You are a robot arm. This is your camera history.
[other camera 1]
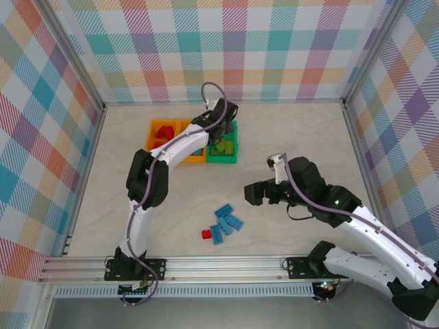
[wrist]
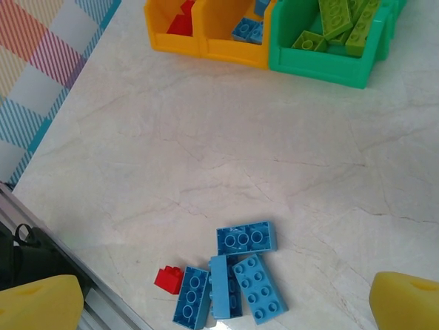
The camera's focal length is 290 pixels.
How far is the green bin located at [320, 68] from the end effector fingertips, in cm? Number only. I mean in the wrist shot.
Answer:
30.4
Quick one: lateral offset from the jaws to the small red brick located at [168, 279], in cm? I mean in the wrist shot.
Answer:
left by 6.2
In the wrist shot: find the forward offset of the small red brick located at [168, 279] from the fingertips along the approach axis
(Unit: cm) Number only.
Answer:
18.4
